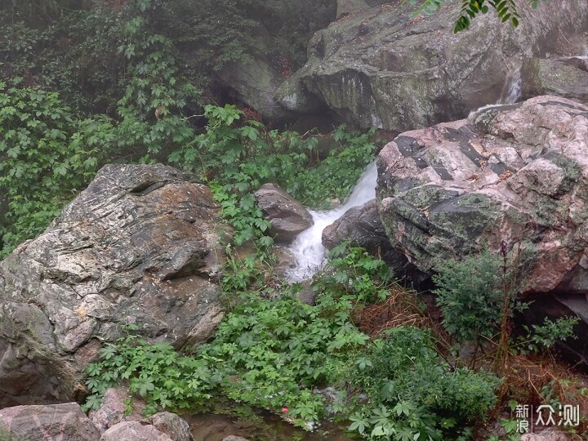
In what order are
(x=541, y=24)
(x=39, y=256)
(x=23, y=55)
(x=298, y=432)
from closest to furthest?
1. (x=298, y=432)
2. (x=39, y=256)
3. (x=541, y=24)
4. (x=23, y=55)

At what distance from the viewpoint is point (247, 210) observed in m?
8.03

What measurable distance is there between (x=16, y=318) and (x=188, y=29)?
19.7ft

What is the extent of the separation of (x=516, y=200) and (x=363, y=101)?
426cm

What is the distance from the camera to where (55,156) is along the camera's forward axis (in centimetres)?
970

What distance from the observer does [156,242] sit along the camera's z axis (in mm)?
7152

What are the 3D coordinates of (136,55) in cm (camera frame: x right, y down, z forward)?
(-261, -274, 1017)

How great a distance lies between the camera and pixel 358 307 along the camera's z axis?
668 centimetres

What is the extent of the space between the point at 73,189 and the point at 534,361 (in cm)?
705

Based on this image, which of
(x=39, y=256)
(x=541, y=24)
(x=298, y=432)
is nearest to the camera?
(x=298, y=432)

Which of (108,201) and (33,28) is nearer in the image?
(108,201)

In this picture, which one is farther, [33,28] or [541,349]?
[33,28]

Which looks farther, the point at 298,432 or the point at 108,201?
the point at 108,201

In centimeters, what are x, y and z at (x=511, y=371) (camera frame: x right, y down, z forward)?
(182, 126, 512)

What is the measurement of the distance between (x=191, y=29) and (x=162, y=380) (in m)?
6.65

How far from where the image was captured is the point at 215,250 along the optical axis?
7512mm

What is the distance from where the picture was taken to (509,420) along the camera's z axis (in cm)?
487

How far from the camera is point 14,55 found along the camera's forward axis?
10.8 metres

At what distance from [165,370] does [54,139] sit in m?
5.41

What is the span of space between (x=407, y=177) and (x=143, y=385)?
3.35 m

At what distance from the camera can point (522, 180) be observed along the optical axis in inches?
229

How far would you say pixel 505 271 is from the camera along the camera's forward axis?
527 cm

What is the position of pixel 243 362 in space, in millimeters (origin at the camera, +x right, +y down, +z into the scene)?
(-510, 1440, 6238)
